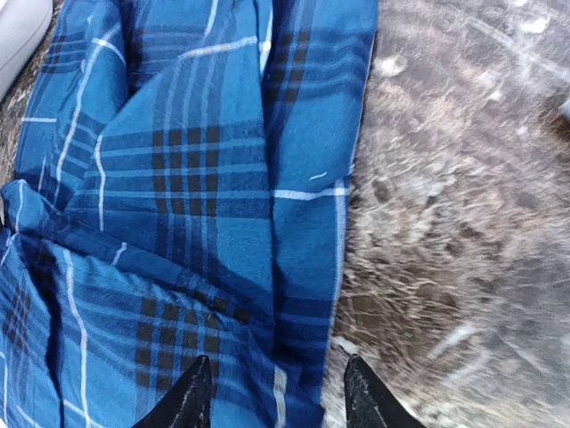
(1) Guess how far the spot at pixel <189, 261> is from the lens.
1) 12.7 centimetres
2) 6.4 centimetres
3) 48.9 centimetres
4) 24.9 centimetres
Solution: 1) 12.7 centimetres
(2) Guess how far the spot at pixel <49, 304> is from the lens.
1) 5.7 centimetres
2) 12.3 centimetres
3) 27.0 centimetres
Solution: 2) 12.3 centimetres
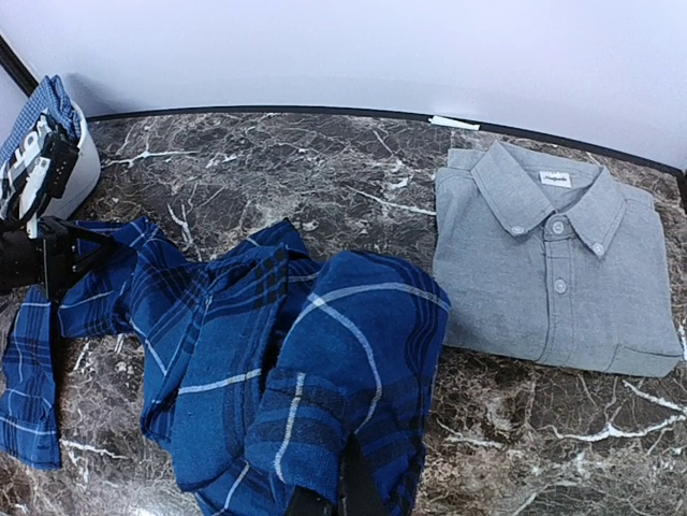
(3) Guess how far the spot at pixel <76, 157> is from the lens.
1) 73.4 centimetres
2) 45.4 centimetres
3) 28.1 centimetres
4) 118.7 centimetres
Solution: 3) 28.1 centimetres
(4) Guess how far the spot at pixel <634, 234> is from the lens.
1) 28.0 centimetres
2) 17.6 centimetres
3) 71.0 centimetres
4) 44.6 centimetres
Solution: 1) 28.0 centimetres
